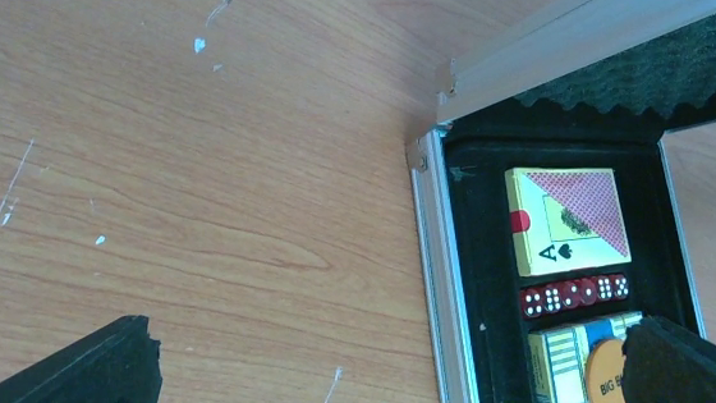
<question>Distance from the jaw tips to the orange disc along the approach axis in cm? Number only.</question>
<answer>15</answer>
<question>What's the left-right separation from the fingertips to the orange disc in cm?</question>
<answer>13 to the right</answer>
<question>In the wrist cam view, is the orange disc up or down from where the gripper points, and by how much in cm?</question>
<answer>16 down</answer>
